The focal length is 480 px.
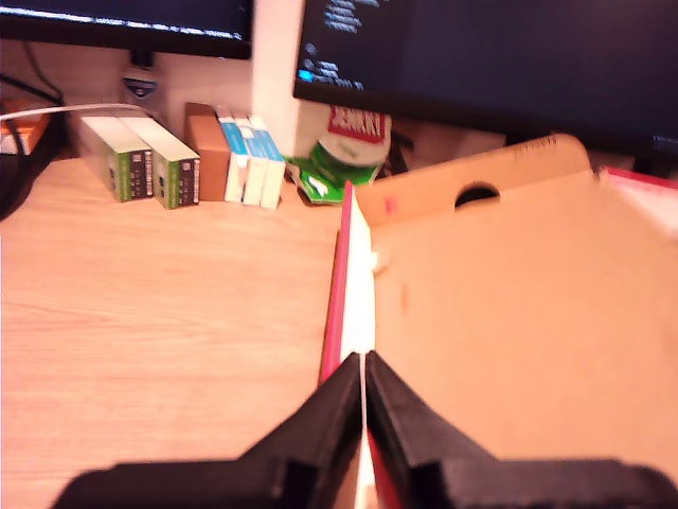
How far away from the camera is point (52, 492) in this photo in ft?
0.764

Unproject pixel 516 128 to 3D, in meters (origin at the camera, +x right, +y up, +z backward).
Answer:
(0.167, 0.137, -0.486)

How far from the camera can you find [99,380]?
293 millimetres

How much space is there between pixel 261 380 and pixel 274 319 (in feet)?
0.210

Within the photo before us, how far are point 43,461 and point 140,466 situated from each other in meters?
0.240

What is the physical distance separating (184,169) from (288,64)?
0.194 meters

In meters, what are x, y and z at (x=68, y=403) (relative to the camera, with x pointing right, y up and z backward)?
(-0.161, -0.079, -0.275)

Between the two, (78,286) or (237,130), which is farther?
(237,130)

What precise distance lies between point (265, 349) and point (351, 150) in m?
0.311

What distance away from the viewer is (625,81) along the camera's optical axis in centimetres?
46.6

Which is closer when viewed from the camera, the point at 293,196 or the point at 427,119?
the point at 427,119

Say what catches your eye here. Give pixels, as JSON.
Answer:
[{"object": "lid", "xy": [509, 319]}]

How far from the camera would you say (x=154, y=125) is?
51.0cm

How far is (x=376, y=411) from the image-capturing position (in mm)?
103

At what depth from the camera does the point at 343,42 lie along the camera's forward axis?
17.60 inches

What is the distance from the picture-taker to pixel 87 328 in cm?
32.5

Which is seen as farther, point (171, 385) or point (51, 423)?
point (171, 385)

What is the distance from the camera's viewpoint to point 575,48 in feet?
1.483
